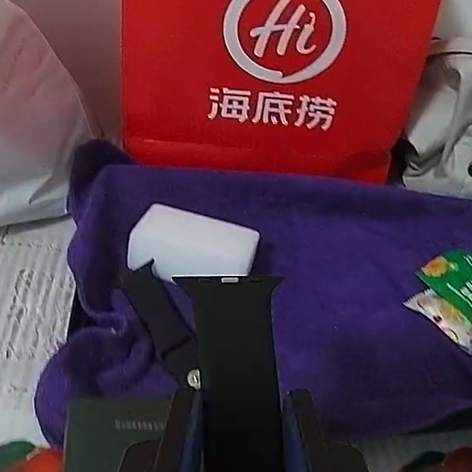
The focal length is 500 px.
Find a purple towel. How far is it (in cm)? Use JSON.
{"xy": [330, 266], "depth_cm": 37.7}
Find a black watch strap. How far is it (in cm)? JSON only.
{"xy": [241, 444], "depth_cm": 11.9}
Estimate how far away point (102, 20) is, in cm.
38.2
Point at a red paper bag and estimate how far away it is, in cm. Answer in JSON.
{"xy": [281, 16], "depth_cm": 30.4}
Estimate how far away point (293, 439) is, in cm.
10.4
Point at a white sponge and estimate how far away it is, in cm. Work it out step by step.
Position in the image: (193, 242)
Edges: (130, 233), (250, 266)
Size in pixels = sqrt((250 - 130)^2 + (266 - 233)^2) = 124 px
True size: about 8.1 cm
Depth = focal length * true size / size in pixels = 500 * 8.1 / 124 = 32.7 cm
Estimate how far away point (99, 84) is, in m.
0.396
